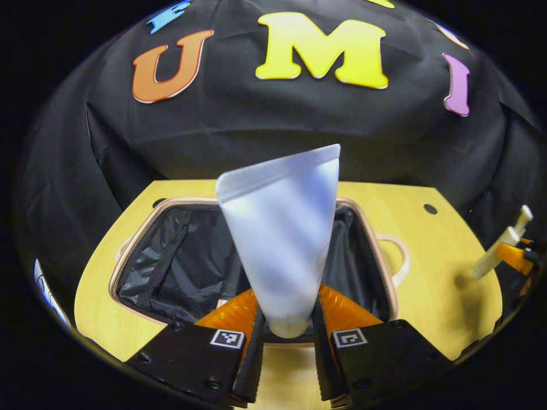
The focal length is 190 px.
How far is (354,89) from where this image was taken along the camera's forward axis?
1.062ft

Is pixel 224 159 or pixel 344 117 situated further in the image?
pixel 224 159

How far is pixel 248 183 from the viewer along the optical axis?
53mm

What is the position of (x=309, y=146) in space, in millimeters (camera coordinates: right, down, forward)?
(92, -177, 451)

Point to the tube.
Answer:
(282, 239)

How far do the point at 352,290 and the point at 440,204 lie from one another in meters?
0.479

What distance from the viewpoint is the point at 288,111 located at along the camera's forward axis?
387 mm

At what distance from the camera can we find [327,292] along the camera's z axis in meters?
0.115

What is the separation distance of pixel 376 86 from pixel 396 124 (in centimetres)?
13.5

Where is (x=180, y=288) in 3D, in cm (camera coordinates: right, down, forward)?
(-15.0, 14.7, 23.0)

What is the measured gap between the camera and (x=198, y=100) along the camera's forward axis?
1.241 ft

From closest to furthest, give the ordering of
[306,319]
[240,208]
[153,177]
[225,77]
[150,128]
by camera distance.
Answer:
[240,208]
[306,319]
[225,77]
[150,128]
[153,177]

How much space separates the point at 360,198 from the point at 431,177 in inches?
13.14

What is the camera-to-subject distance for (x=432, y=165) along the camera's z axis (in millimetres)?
424

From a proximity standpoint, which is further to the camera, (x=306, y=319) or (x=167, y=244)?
(x=167, y=244)

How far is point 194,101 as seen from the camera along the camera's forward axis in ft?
1.246

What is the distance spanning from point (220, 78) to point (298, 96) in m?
0.211

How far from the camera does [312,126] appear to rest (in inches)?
16.07
